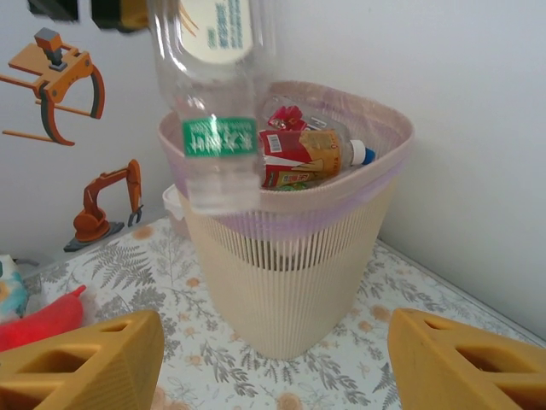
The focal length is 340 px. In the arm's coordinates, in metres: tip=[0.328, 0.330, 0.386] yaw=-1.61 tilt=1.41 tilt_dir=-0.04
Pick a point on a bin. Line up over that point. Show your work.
Bin: pixel (283, 264)
Spot straight below the gripper: below the picture
Error right in the picture ~ 0.012 m
Error up in the picture ~ 0.178 m
Picture right, in the arm's axes = (cos(yaw), sin(yaw)) = (cos(-1.61), sin(-1.61)) = (-0.039, -0.999)
Picture up, in the arm's axes = (-sin(yaw), cos(yaw)) = (0.999, -0.039)
Move = error right * picture right + error up * picture up = 0.012 * (-0.039, -0.999) + 0.178 * (0.999, -0.039) = (0.177, -0.019) m
Goal = tip + move = (0.328, 0.330) + (0.177, -0.019) = (0.505, 0.311) m
Distance to move = sqrt(0.177**2 + (-0.019)**2) = 0.178 m
Lined up before the move (within 0.02 m)? 0.178 >= 0.02, so no
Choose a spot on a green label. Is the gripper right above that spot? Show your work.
Green label: pixel (211, 136)
Spot straight below the gripper: below the picture
Error right in the picture ~ -0.031 m
Error up in the picture ~ 0.100 m
Picture right, in the arm's axes = (cos(yaw), sin(yaw)) = (cos(-1.61), sin(-1.61)) = (-0.039, -0.999)
Picture up, in the arm's axes = (-sin(yaw), cos(yaw)) = (0.999, -0.039)
Move = error right * picture right + error up * picture up = -0.031 * (-0.039, -0.999) + 0.100 * (0.999, -0.039) = (0.101, 0.027) m
Goal = tip + move = (0.328, 0.330) + (0.101, 0.027) = (0.429, 0.357) m
Distance to move = sqrt(0.101**2 + 0.027**2) = 0.105 m
Lined up (within 0.02 m)? 0.105 >= 0.02, so no
